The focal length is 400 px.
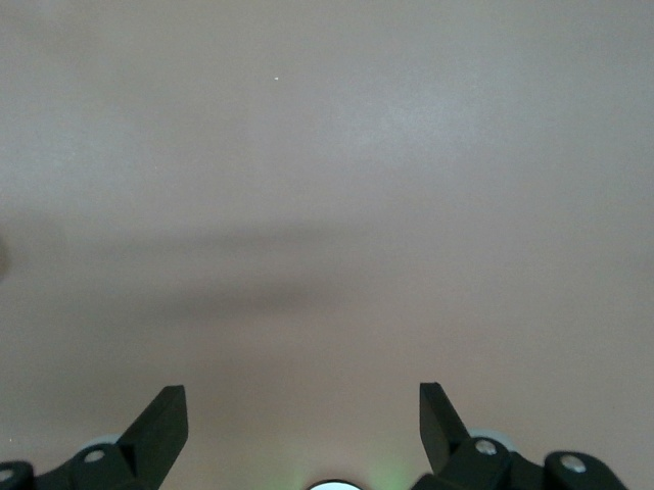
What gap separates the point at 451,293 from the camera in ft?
2.079

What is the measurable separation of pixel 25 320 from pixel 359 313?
569 millimetres

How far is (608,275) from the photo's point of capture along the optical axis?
618mm

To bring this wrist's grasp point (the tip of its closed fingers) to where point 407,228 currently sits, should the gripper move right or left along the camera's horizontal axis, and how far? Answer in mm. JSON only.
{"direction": "right", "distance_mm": 131}

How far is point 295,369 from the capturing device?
2.200ft

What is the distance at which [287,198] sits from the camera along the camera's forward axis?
24.18 inches

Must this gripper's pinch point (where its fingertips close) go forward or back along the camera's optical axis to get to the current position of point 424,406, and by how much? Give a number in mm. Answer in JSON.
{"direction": "back", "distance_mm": 19}

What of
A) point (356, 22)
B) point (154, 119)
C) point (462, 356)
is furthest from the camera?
point (462, 356)

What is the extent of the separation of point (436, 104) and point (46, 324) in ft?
2.406

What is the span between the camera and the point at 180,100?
591mm

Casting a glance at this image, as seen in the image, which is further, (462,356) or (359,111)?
(462,356)

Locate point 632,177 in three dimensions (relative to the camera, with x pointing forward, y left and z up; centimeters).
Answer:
(58.7, -45.3, 10.4)

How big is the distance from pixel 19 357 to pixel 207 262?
1.262ft

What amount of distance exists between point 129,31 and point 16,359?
58.4 centimetres

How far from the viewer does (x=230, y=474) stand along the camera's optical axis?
0.718 metres

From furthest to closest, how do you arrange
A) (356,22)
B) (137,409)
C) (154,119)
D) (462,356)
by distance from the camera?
(137,409) → (462,356) → (154,119) → (356,22)

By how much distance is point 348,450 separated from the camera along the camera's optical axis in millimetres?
699

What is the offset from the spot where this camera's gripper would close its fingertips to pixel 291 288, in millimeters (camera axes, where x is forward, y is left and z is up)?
(478, 50, -8)

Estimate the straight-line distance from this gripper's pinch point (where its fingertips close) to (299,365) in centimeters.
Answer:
52.6

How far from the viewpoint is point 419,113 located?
0.583 meters

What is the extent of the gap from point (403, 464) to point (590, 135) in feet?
2.041

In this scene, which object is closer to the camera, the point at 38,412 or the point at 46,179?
the point at 46,179

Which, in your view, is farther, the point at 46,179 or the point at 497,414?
the point at 497,414

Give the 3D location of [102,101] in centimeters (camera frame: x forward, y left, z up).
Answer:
(59.5, 34.5, 22.1)

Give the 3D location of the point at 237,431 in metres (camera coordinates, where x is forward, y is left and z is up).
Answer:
(0.699, 0.163, -0.329)

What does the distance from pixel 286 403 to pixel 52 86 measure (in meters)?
0.628

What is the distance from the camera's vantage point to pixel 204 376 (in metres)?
0.680
